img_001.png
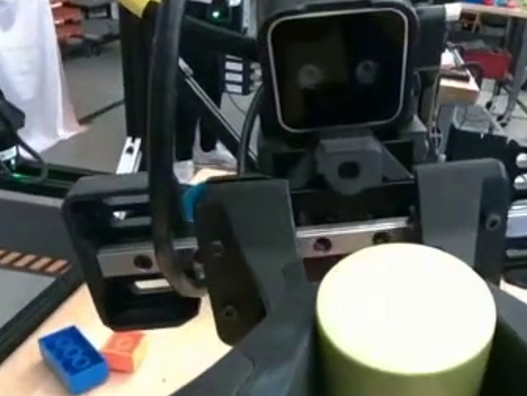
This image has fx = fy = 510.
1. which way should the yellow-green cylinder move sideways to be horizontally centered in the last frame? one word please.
left
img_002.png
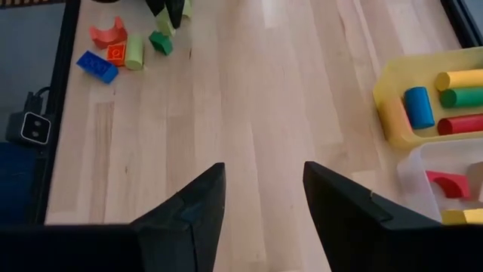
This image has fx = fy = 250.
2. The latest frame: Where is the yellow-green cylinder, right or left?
left
